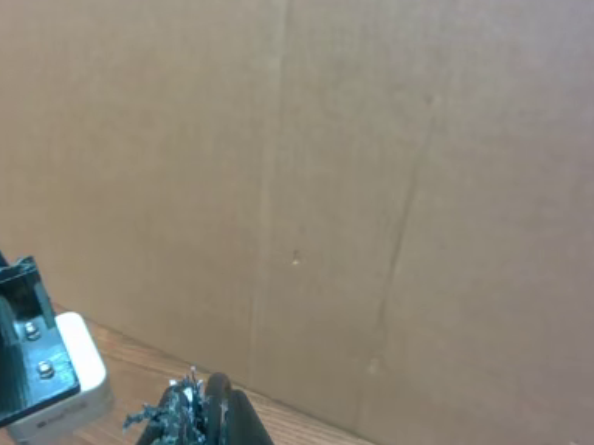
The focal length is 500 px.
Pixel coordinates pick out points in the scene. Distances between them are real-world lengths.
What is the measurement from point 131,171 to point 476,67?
379mm

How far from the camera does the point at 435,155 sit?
0.445 metres

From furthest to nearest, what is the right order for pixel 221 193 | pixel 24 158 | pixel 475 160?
pixel 24 158
pixel 221 193
pixel 475 160

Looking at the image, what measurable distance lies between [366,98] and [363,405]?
358 millimetres

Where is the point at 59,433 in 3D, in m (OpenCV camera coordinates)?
(-0.095, 0.085, 0.189)

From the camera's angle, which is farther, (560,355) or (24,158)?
(24,158)

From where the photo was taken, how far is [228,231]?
0.565 m

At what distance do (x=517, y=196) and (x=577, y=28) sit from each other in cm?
12.7

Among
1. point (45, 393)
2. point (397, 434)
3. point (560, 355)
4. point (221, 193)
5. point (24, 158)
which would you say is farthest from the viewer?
point (24, 158)

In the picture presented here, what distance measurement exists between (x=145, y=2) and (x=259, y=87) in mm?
145

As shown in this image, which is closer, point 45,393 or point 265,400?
point 45,393

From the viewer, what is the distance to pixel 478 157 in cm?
43.3

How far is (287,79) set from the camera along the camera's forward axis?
463 mm

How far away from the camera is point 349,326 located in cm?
56.1

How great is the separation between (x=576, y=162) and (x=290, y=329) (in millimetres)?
331

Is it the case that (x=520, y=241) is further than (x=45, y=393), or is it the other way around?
(x=520, y=241)

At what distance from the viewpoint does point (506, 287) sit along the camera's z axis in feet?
1.557

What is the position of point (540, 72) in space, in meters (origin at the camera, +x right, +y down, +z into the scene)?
(0.172, -0.108, 0.391)

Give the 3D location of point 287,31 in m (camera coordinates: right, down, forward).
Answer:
(-0.010, -0.166, 0.443)

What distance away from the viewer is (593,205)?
41.9cm

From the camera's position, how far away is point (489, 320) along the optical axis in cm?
49.5

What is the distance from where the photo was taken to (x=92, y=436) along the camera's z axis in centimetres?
58.4

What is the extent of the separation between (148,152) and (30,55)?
192 mm
